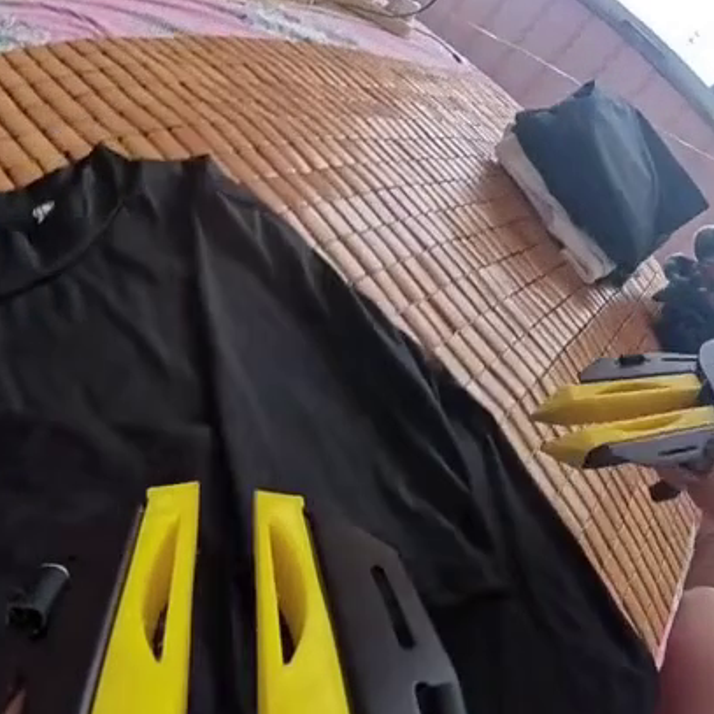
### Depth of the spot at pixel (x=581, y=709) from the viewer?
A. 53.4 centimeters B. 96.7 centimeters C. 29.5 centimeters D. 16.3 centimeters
C

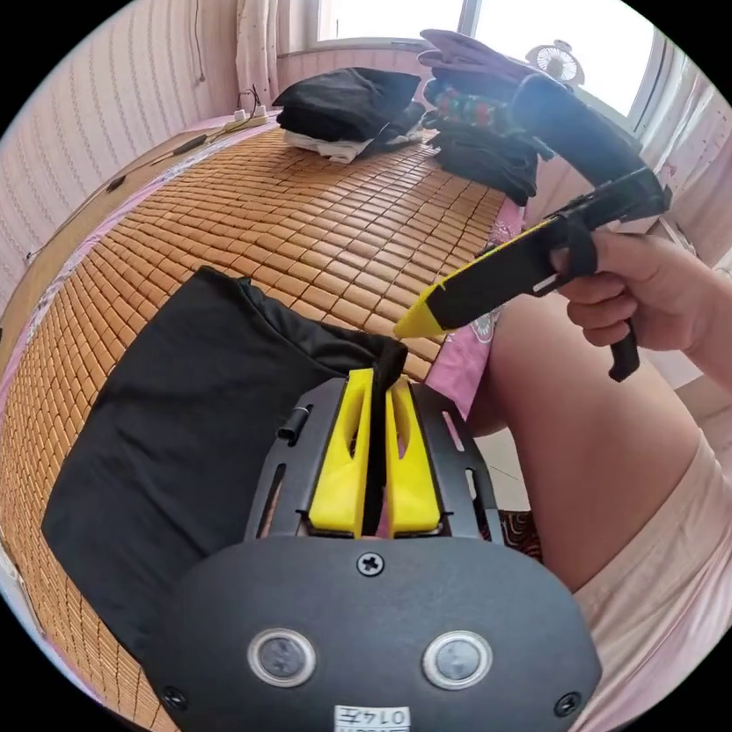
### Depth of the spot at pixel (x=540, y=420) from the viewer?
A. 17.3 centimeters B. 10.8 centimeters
A

